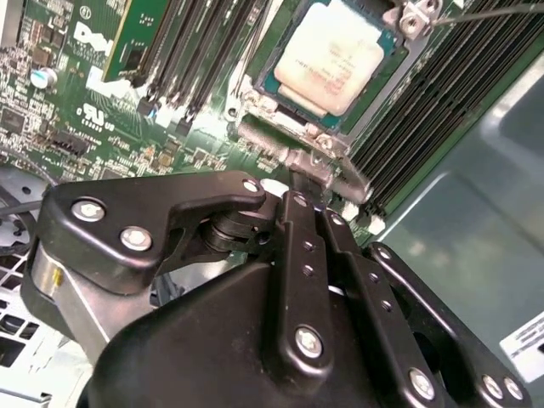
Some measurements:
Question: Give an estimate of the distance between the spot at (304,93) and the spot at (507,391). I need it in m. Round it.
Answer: Approximately 0.14 metres.

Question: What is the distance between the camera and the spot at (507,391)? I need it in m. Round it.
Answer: Approximately 0.08 metres.

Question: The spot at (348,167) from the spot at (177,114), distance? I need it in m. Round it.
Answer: Approximately 0.10 metres.

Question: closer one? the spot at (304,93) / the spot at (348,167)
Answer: The spot at (304,93).

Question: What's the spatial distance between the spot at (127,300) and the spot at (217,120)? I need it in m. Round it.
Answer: Approximately 0.13 metres.

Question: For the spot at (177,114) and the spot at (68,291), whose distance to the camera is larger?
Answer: The spot at (177,114).

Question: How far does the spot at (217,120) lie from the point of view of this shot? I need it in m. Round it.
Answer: Approximately 0.18 metres.

